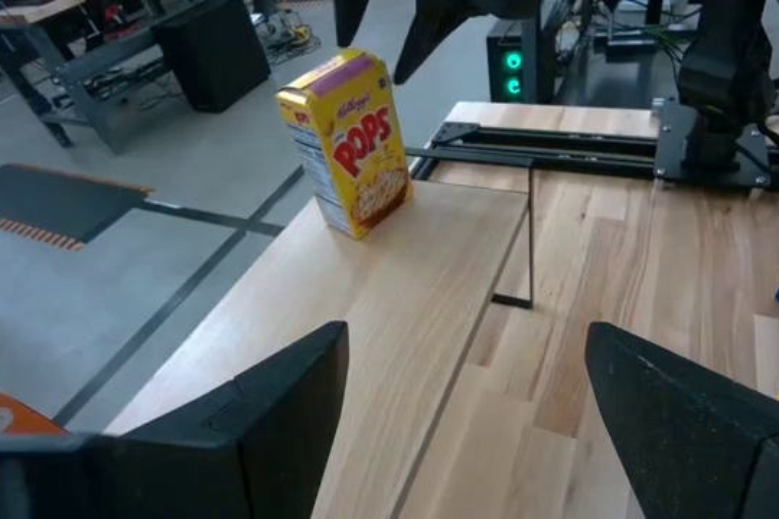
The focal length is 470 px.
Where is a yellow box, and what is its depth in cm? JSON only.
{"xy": [336, 100], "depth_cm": 31.7}
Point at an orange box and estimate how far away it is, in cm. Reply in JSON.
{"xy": [0, 415], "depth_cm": 17.1}
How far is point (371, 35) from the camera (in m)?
3.736
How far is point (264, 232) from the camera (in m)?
2.090
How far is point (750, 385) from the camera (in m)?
0.397
